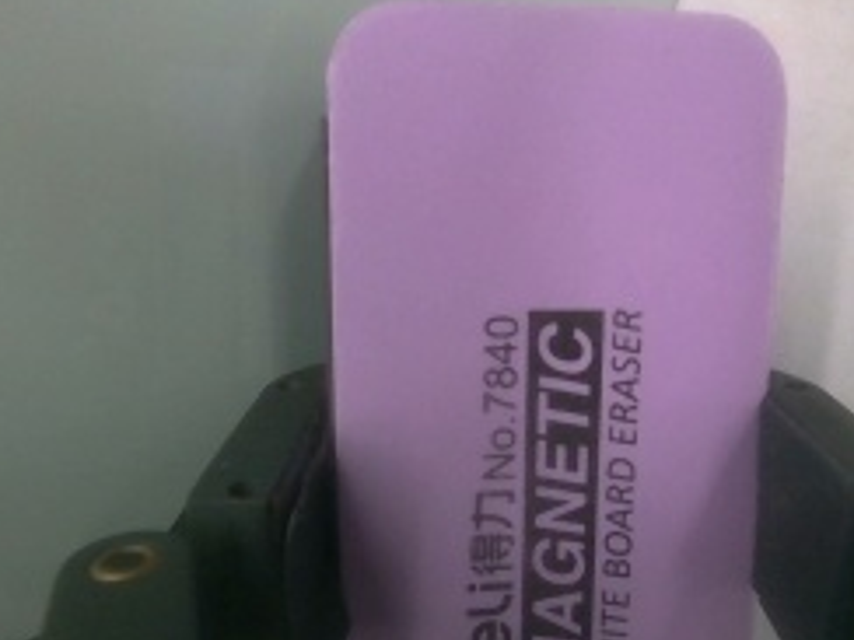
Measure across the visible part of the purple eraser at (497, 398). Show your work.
Actual span ≈ 4.3 cm
Opposite edges: (337, 398), (761, 398)
Span in pixels = 761 - 337 = 424 px
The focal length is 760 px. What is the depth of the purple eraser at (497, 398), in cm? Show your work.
Distance = focal length * actual span / span in pixels = 760 * 4.3 / 424 = 7.7 cm
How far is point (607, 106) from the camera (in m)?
0.07
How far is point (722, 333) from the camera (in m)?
0.08
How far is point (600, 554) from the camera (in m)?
0.08
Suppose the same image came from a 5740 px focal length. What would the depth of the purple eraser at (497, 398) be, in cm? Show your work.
Distance = focal length * actual span / span in pixels = 5740 * 4.3 / 424 = 58.2 cm
